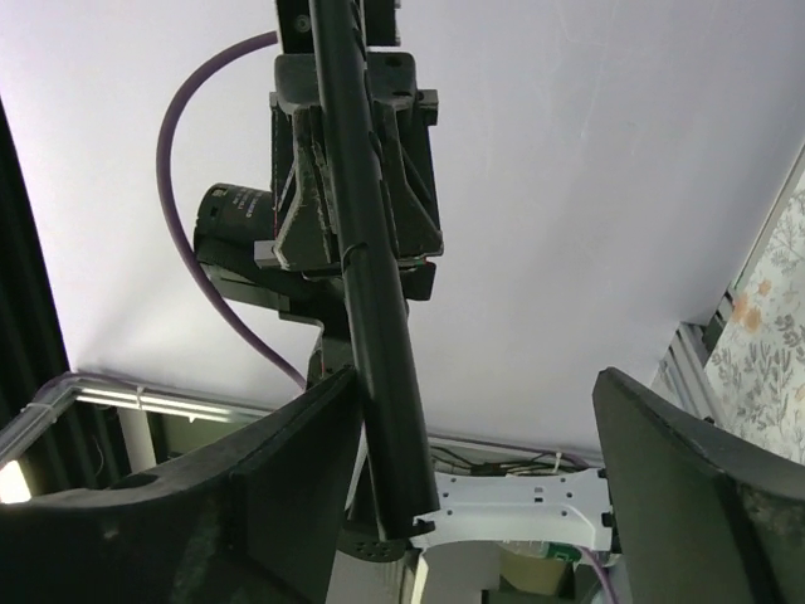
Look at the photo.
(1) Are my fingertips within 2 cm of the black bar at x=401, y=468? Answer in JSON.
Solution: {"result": false}
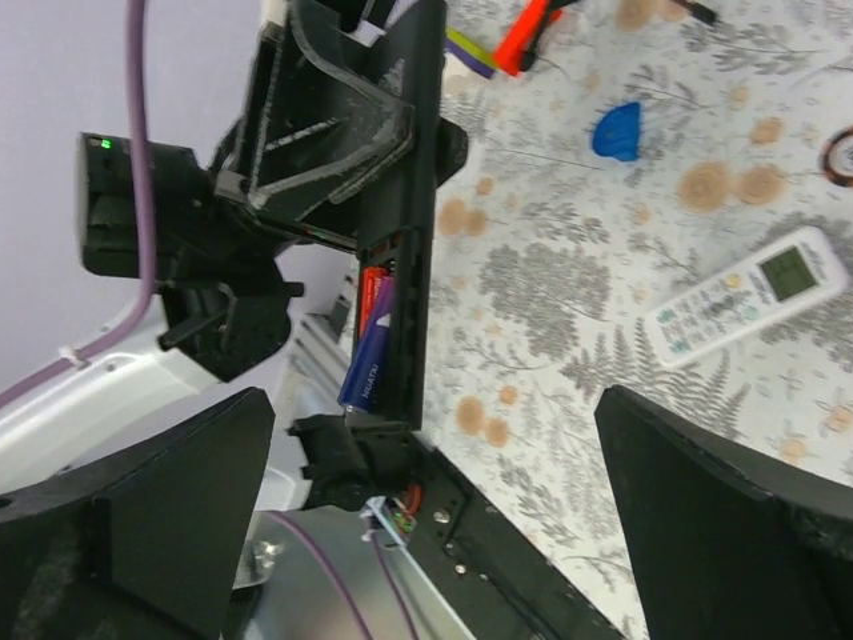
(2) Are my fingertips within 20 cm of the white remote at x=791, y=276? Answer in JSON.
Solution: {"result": false}
